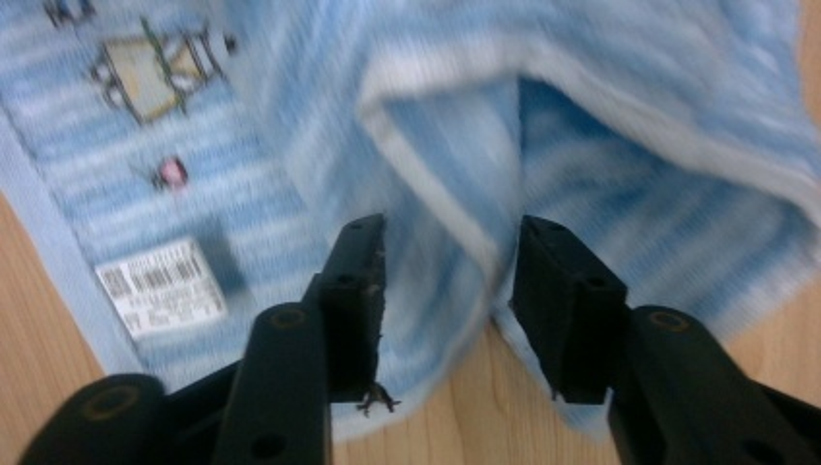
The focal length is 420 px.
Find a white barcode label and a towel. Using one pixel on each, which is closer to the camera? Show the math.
White barcode label: at (159, 285), depth ~ 14.0 cm
Towel: at (630, 86), depth ~ 9.8 cm
Comparison: 9.8 < 14.0
Closer to the camera: towel
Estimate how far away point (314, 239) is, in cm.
13.7
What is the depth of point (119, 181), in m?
0.13
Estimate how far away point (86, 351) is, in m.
0.14
